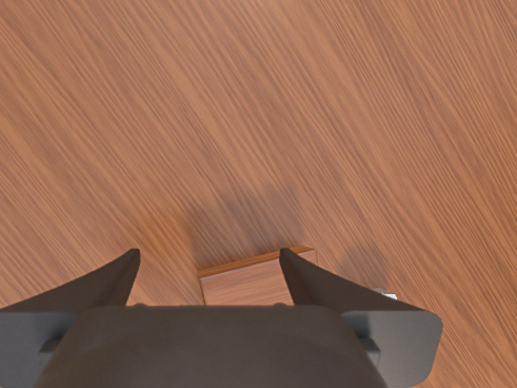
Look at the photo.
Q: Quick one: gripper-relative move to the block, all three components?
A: 2.8 cm right, then 5.3 cm down, then 7.2 cm forward
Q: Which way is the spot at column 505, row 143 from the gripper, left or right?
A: right
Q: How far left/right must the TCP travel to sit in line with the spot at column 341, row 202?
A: 10.7 cm right
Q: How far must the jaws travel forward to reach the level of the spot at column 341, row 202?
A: 12.5 cm
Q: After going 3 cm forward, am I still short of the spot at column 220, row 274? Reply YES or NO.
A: YES
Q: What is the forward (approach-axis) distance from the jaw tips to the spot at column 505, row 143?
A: 15.9 cm
